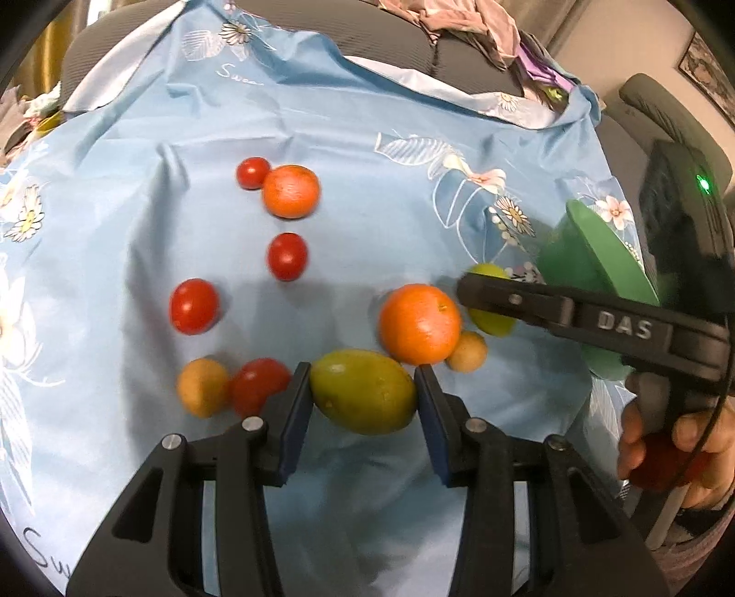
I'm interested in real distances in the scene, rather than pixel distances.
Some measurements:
Give me the direct distance from point <328, 349> to point <447, 73>.
Approx. 61.6 cm.
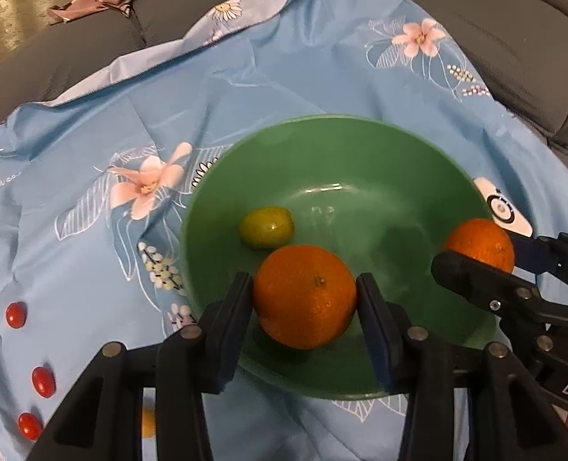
Give me the direct distance from point <377, 162> to point <95, 91>.
Approx. 48.5 cm.
